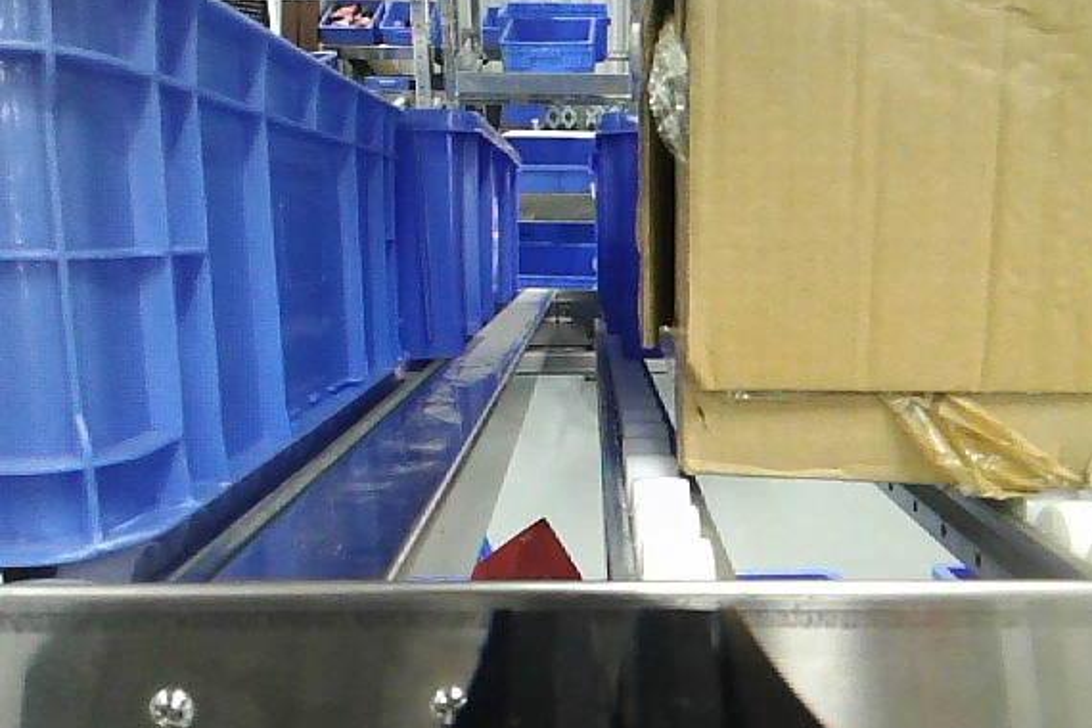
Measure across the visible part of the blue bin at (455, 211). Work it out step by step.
Real size ≈ 16.5 cm
Edges: (455, 110), (455, 353)
Size in pixels = 353 − 110 = 243 px
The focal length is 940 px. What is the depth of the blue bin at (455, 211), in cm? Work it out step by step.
Depth = focal length × real size / size in pixels = 940 × 16.5 / 243 = 63.8 cm
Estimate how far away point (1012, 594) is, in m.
0.21
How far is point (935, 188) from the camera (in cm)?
31.3
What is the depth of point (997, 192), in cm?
31.4
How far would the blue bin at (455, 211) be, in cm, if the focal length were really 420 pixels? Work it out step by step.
Depth = focal length × real size / size in pixels = 420 × 16.5 / 243 = 28.5 cm
